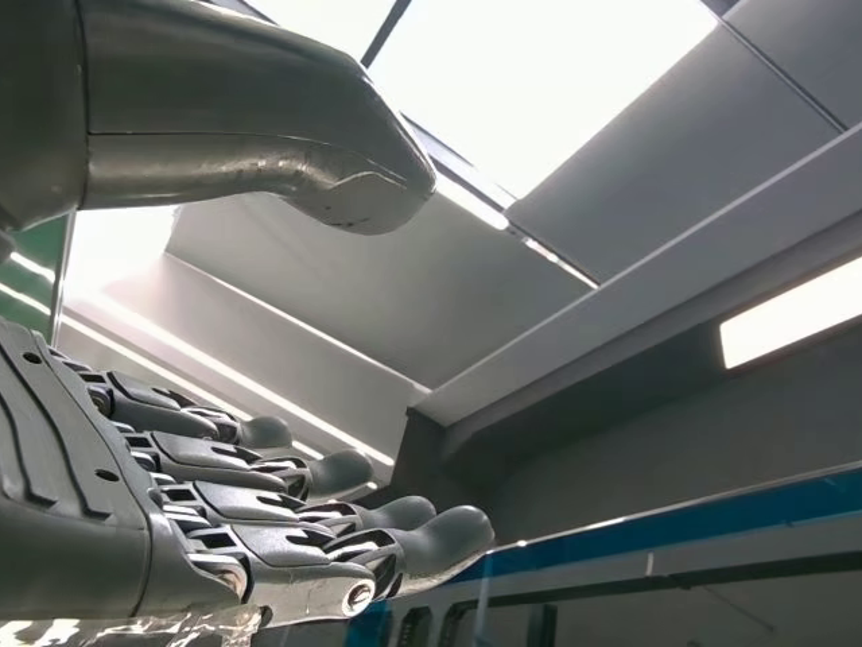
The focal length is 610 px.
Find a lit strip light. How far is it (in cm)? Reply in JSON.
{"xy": [819, 303], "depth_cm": 175.9}
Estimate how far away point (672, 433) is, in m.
3.32
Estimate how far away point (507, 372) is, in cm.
400.7
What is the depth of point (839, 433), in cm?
253.4
